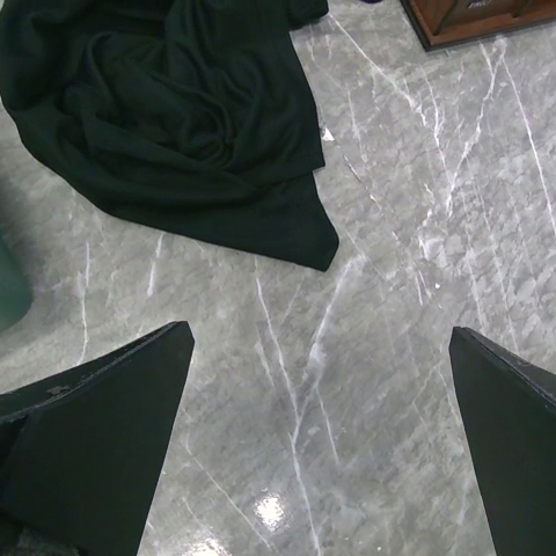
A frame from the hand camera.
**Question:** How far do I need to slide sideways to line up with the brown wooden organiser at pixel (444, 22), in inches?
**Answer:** 4 in to the right

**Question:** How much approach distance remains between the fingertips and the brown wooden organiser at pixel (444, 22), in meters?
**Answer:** 0.36 m

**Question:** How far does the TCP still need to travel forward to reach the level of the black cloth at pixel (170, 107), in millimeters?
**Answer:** 211 mm

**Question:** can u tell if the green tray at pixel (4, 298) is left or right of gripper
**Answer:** Left

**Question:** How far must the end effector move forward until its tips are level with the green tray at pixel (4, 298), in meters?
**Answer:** 0.07 m

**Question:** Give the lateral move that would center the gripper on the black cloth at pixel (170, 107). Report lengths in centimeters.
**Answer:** 11 cm to the left

